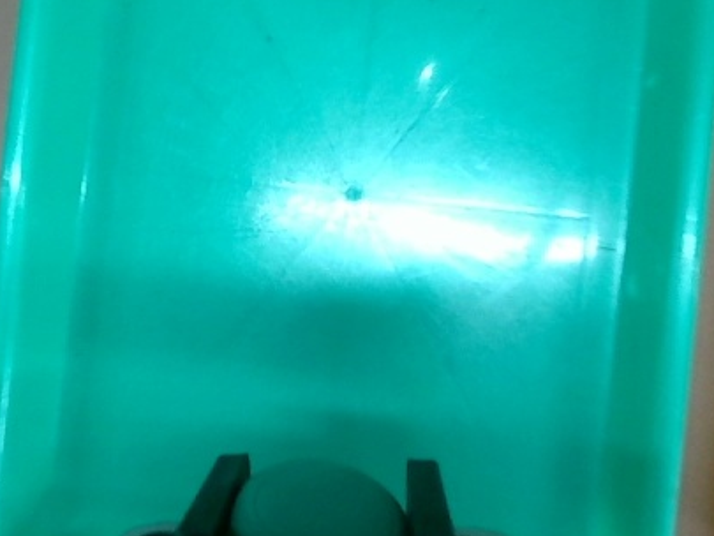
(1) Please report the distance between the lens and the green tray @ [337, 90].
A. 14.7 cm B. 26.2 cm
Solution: B. 26.2 cm
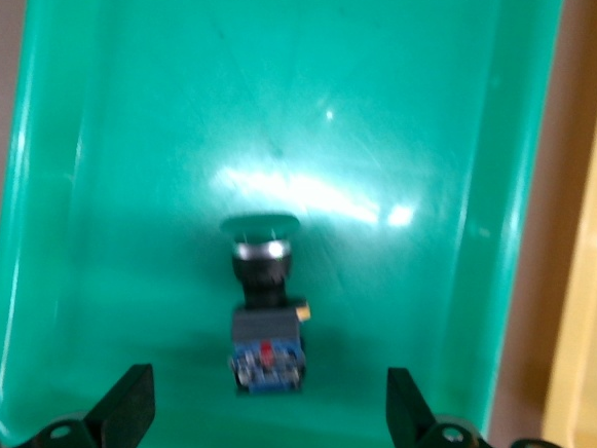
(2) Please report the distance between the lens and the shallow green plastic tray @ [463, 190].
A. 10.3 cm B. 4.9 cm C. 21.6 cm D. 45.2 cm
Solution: C. 21.6 cm
